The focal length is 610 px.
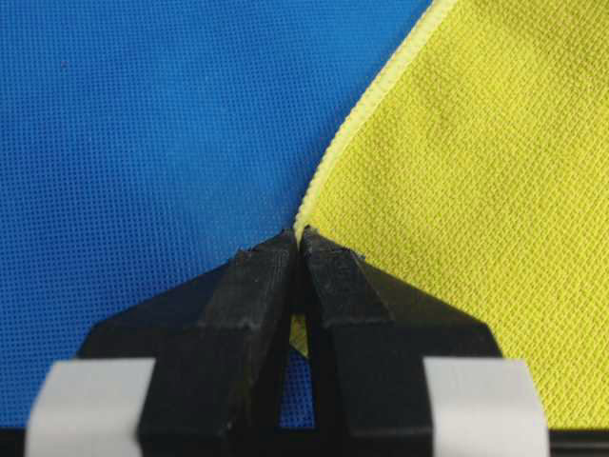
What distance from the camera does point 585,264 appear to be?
6.40 inches

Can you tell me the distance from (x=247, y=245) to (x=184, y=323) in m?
0.075

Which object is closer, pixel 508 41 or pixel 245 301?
pixel 245 301

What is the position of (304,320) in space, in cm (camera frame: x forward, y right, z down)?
(15.5, 0.3, 2.4)

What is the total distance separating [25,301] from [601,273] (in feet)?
0.505

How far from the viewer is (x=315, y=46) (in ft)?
0.588

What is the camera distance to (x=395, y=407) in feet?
0.231

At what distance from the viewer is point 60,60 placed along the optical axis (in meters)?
0.177

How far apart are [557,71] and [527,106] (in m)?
0.015

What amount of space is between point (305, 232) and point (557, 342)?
72mm

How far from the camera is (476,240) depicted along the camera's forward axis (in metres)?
0.165

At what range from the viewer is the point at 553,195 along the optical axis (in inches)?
6.61

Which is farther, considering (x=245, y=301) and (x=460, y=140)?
(x=460, y=140)

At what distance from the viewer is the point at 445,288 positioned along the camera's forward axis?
16.2cm

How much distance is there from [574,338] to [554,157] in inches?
1.99

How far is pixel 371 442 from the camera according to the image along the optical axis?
67 mm

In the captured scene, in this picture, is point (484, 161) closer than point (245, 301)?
No

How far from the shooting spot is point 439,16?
182 millimetres

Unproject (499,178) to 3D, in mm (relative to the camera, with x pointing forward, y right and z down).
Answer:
(170, 58, -13)

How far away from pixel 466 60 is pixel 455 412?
137mm

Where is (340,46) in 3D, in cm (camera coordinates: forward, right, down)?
(17.9, 1.4, -5.3)
